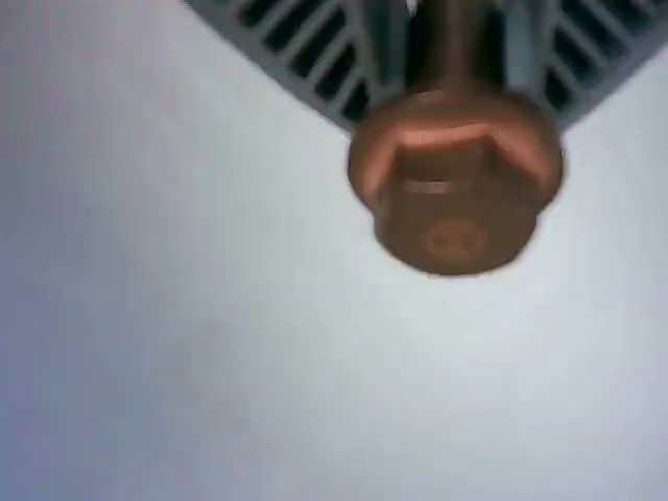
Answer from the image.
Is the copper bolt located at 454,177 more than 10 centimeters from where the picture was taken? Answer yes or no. No
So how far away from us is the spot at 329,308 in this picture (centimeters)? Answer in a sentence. From the viewpoint of this photo, the spot at 329,308 is 28.4 centimeters away.
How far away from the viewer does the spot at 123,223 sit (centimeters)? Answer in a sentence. Along the camera's viewing axis, the spot at 123,223 is 29.2 centimeters out.
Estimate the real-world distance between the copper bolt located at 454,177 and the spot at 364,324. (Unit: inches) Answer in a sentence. As the crow flies, the copper bolt located at 454,177 to the spot at 364,324 is 8.8 inches.
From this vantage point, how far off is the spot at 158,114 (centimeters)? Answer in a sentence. From the lens, the spot at 158,114 is about 28.4 centimeters away.
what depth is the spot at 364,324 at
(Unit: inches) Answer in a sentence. Looking through the camera, the spot at 364,324 is about 11.1 inches away.
